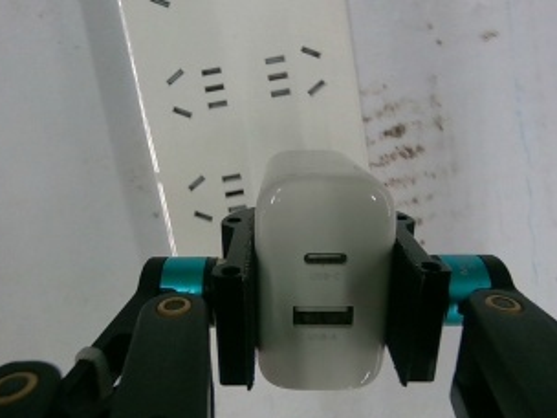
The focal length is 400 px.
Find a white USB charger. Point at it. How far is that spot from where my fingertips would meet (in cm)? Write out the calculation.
Where the fingertips would meet: pixel (303, 242), depth ≈ 11.2 cm
White USB charger: pixel (325, 275), depth ≈ 8.8 cm
Ahead = object depth − fingertip depth = 8.8 − 11.2 = -2.4 cm
Right of the fingertips ≈ 0.3 cm
Down from the fingertips ≈ 0.6 cm
Total distance = √(ahead² + right² + down²) = √((-2.4)² + 0.3² + 0.6²) = 2.5 cm
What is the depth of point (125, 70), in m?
0.180
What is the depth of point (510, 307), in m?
0.070
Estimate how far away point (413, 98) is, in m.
0.185
